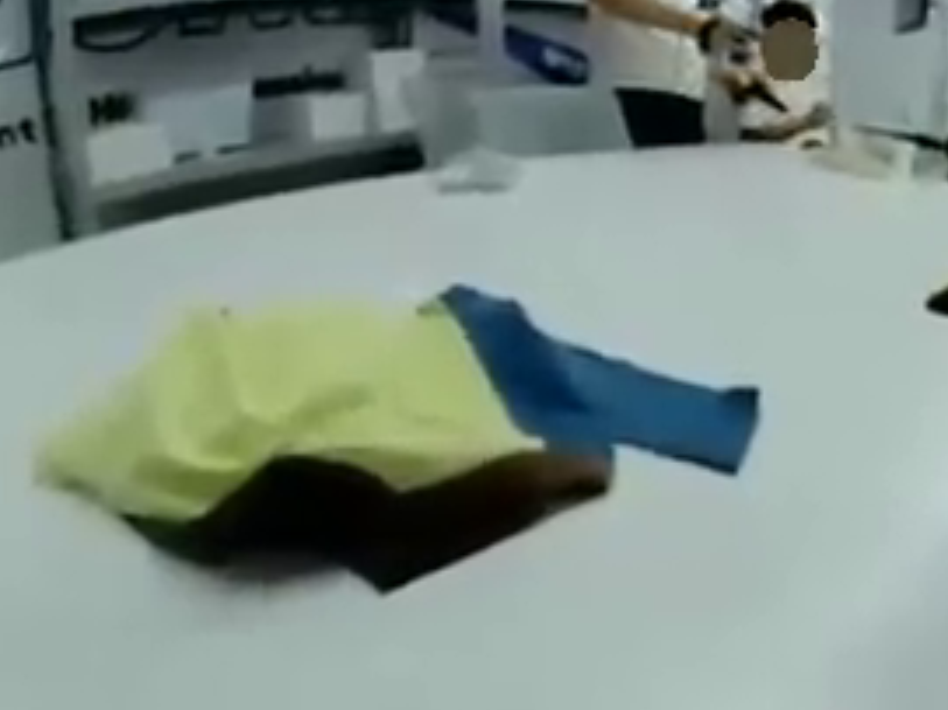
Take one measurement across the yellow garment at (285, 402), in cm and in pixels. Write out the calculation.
Actual span ≈ 24.9 cm
Opposite edges: (56, 432), (482, 377)
Span in pixels = √((482 - 56)² + (432 - 377)²) = 430 px
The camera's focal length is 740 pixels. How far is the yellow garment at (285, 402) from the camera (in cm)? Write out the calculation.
Depth = focal length × actual span / span in pixels = 740 × 24.9 / 430 = 42.9 cm
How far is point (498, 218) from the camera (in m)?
0.892
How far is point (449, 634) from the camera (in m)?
0.272
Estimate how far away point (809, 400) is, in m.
0.415
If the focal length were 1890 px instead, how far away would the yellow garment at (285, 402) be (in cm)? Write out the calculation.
Depth = focal length × actual span / span in pixels = 1890 × 24.9 / 430 = 109.4 cm
